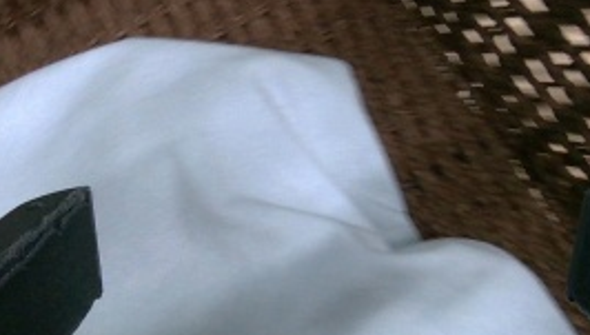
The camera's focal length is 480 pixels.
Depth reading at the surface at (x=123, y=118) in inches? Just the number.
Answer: 8.1
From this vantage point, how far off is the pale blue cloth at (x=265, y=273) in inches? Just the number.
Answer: 7.3
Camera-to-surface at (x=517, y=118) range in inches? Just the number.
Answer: 7.8
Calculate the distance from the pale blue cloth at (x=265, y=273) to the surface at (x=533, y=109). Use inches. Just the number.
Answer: 4.8
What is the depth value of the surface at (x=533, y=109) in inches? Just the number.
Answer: 7.4
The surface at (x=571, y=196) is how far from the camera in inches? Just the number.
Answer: 7.6
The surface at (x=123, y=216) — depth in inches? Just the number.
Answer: 7.6
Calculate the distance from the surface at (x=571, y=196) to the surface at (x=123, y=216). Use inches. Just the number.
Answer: 7.1
